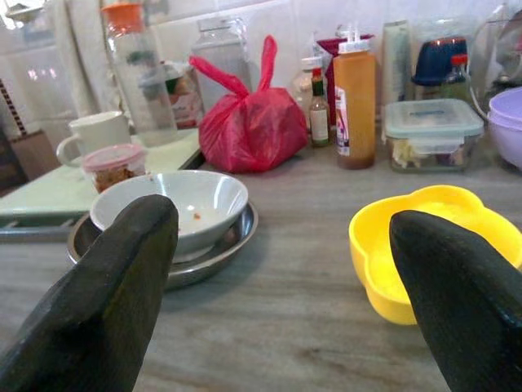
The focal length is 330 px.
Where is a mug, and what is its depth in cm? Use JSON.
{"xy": [99, 131], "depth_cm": 53.5}
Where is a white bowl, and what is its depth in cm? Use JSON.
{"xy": [209, 199], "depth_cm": 37.5}
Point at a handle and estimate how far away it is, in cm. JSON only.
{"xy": [62, 157], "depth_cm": 51.9}
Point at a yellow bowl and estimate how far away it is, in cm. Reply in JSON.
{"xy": [452, 203], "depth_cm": 27.1}
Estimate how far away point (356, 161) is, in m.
0.467
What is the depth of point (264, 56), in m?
0.573
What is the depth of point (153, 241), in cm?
7.8
